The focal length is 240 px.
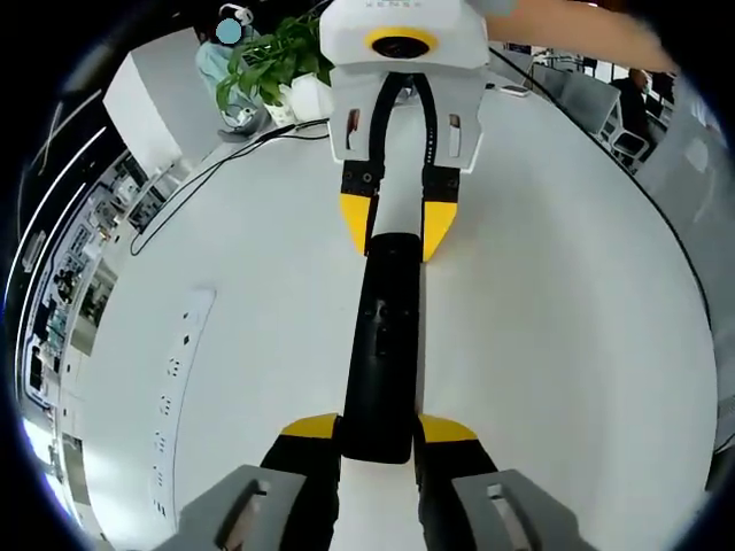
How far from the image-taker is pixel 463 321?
0.152 meters

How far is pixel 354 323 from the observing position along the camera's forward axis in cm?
16.7

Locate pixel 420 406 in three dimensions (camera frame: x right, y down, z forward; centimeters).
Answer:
(2.4, 6.7, 13.1)

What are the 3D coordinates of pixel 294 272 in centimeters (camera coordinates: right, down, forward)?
(-7.5, -1.8, 20.2)

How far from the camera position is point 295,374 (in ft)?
0.507

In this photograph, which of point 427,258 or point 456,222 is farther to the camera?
point 456,222

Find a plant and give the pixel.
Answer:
[269,63]

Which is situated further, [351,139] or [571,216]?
[571,216]

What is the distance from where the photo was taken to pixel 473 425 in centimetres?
11.8

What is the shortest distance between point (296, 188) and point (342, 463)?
0.972 feet

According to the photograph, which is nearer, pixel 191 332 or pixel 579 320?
pixel 579 320

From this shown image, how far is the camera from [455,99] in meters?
0.096

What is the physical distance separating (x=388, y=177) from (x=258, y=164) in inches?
11.25

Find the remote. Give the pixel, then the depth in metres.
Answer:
(384,344), 0.125 metres

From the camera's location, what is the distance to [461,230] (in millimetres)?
191

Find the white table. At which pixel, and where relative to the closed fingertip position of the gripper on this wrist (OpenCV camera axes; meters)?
[552, 321], offset (0.123, -0.030, 0.013)

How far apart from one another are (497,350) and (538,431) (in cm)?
6.1

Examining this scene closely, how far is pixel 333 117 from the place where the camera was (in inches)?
4.37

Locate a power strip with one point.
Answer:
(171, 378)

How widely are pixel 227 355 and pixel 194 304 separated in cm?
9.6

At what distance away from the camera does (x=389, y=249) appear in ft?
0.516
